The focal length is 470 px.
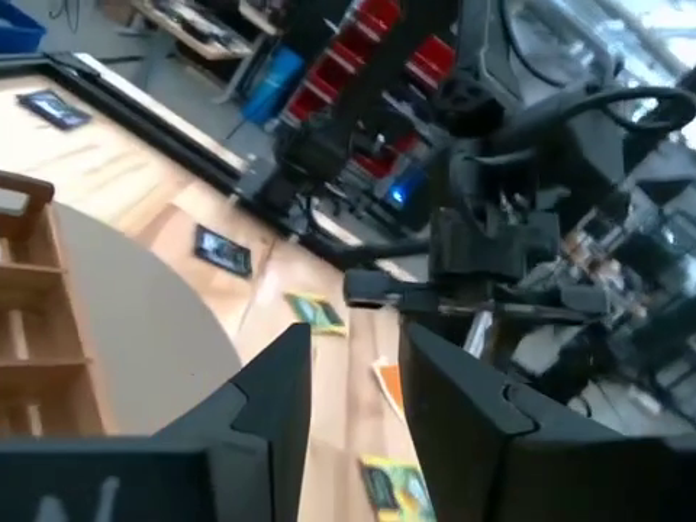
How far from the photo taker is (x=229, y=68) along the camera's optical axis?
3.660m

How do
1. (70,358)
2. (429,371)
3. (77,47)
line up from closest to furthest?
1. (429,371)
2. (70,358)
3. (77,47)

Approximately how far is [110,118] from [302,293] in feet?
1.207

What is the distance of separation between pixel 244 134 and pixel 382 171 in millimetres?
1142

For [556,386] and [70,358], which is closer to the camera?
[70,358]

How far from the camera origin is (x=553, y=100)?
31.5 cm

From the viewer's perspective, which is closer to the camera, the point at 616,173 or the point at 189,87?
the point at 616,173

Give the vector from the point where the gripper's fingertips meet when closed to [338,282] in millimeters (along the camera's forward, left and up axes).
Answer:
(596, 17, -12)

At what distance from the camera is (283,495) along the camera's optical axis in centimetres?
7.0

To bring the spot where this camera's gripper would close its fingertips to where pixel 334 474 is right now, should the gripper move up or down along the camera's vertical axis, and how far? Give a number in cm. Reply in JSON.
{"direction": "down", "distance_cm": 16.2}

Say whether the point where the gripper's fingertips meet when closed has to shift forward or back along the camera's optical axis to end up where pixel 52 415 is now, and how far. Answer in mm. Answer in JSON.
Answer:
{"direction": "forward", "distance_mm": 150}

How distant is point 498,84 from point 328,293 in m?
0.366

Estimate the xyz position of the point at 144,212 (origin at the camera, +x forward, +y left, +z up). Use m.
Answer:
(0.515, 0.231, 0.055)

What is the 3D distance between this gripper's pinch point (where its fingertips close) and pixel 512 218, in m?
0.242

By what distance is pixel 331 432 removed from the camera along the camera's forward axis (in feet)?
1.429

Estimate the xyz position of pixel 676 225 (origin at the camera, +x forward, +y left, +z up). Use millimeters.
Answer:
(4399, -2935, 317)

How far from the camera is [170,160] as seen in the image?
65.7 centimetres

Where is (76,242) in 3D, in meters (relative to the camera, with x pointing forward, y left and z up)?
(0.406, 0.246, 0.016)

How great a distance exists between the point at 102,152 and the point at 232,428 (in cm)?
59.0

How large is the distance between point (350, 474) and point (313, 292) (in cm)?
26.8

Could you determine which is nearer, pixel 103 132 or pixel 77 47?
pixel 103 132

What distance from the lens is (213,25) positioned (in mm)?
2029

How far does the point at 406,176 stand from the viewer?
153.49 inches

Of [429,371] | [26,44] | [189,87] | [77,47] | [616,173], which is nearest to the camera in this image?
[429,371]

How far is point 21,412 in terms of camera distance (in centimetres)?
25.3

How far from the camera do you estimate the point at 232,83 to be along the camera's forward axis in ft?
12.008

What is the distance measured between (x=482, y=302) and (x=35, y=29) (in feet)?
9.316
